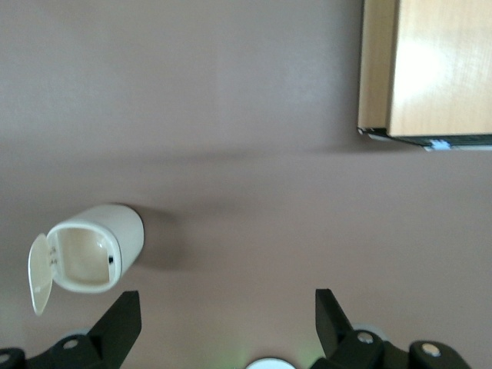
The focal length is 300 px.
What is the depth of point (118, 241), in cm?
51.0
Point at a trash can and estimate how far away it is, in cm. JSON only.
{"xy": [86, 253], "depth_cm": 55.3}
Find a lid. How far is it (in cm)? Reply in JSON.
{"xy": [40, 270], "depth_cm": 46.1}
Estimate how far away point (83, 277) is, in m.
0.543
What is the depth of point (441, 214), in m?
0.584
